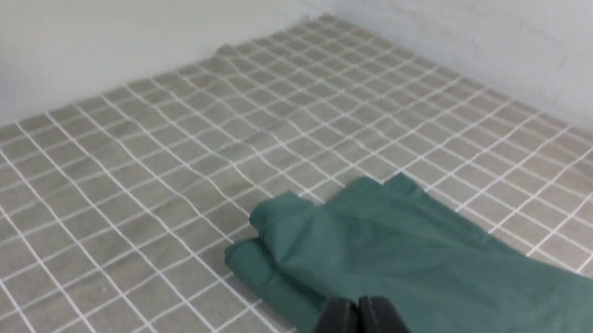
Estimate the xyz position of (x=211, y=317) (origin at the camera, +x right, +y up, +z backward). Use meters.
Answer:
(-0.079, -0.142, -0.534)

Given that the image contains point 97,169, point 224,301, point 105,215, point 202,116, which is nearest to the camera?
point 224,301

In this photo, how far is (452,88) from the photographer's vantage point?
2.913ft

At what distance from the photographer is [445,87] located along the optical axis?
0.888 metres

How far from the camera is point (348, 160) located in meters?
0.733

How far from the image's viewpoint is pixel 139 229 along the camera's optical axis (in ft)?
2.082

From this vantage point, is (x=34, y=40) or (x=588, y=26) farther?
(x=34, y=40)

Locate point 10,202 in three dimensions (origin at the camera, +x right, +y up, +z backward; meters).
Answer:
(-0.324, -0.042, -0.675)

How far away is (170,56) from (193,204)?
1.333 ft

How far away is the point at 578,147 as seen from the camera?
29.55 inches

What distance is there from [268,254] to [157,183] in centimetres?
21.2

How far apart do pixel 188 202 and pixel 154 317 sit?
166mm

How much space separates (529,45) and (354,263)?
1.578 ft

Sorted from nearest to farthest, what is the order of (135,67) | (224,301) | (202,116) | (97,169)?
1. (224,301)
2. (97,169)
3. (202,116)
4. (135,67)

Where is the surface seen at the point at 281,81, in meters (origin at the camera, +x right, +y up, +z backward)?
(-0.023, 0.135, -0.906)

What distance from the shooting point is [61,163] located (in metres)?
0.736

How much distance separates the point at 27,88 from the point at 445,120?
62.3 cm

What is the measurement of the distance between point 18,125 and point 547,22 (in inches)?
29.22

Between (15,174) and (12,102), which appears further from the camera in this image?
(12,102)

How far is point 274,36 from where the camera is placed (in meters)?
1.044

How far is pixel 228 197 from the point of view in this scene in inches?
26.65

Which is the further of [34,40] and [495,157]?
[34,40]

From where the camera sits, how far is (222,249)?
0.606m
